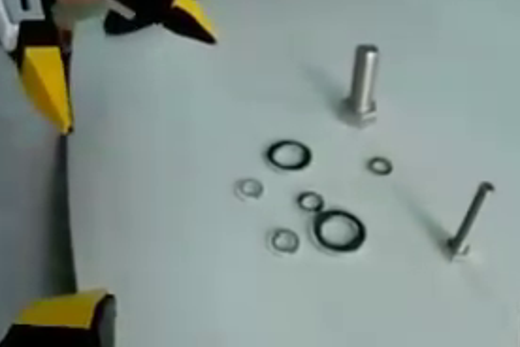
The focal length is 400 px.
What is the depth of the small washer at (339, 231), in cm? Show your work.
Real span: about 3.4 cm
Edges: (313, 231), (366, 231)
Span in pixels = 366 - 313 = 53 px
Distance from the camera = focal length * real span / span in pixels = 400 * 3.4 / 53 = 25.7 cm
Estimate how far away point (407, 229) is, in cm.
25.0
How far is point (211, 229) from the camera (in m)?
0.25
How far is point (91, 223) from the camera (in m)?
0.24
